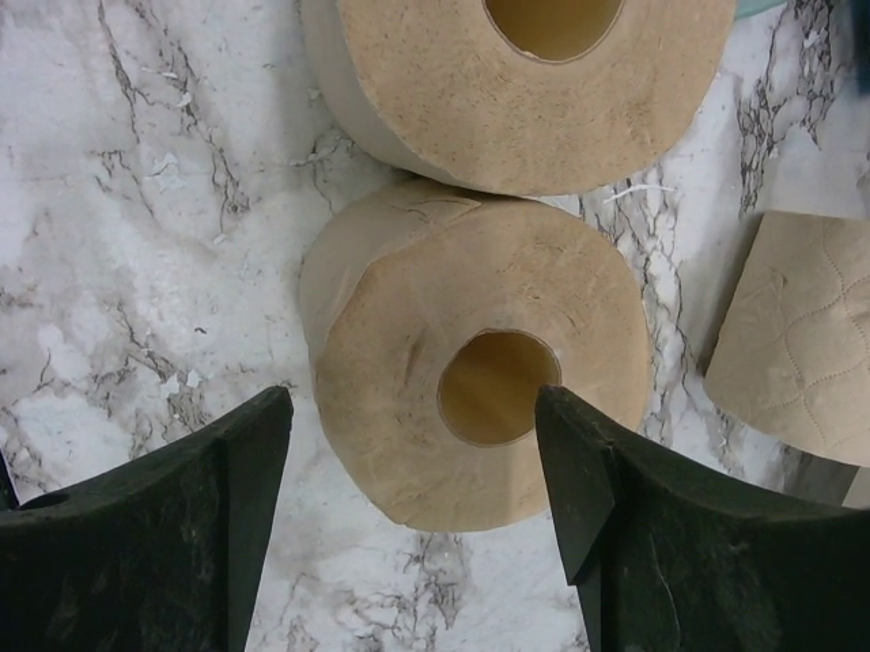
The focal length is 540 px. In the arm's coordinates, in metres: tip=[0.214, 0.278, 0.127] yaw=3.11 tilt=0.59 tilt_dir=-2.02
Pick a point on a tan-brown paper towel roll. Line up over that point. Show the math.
Tan-brown paper towel roll: pixel (469, 387)
Going straight down, the gripper lands at: (408, 385)
Offset right in the image ≈ 0.026 m
Offset up in the image ≈ -0.014 m
Image right, in the arm's axes = (cos(yaw), sin(yaw)) = (cos(3.11), sin(3.11)) = (-1.000, 0.032)
Image up, in the arm's axes = (-sin(yaw), cos(yaw)) = (-0.032, -1.000)
Move = offset right × image right + offset up × image up = 0.026 × (-1.000, 0.032) + (-0.014) × (-0.032, -1.000) = (-0.026, 0.015) m
Goal = tip + move = (0.214, 0.278) + (-0.026, 0.015) = (0.188, 0.293) m
Distance to move = √((-0.026)² + 0.015²) = 0.030 m
Lined up to begin with (within 0.02 m)? 0.030 ≥ 0.02, so no
